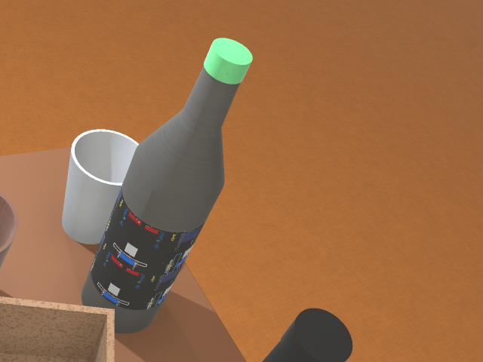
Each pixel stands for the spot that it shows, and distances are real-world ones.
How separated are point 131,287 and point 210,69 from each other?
0.219 meters

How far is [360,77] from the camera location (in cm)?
257.0

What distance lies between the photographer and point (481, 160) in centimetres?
247.4

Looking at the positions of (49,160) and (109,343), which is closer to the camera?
(109,343)

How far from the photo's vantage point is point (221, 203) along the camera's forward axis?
69.33 inches

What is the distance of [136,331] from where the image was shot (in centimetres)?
62.7

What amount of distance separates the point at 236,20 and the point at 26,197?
1.932 meters

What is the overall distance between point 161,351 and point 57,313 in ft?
0.427

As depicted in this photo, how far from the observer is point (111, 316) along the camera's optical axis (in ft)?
1.773

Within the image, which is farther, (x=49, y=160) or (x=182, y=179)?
(x=49, y=160)

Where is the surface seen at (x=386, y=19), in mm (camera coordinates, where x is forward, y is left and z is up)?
(3069, -669, 746)

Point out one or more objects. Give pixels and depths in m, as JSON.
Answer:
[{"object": "cup", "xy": [90, 191], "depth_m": 0.617}]

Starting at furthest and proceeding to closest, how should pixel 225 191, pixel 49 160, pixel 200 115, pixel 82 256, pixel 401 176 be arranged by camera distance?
pixel 401 176
pixel 225 191
pixel 49 160
pixel 82 256
pixel 200 115

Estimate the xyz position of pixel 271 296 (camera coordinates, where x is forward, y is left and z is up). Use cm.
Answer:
(159.7, -7.2, -27.7)

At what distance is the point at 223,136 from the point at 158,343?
4.504ft

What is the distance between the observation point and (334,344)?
30.7 cm

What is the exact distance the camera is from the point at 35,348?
56.2 cm

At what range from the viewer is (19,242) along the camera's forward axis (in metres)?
0.649
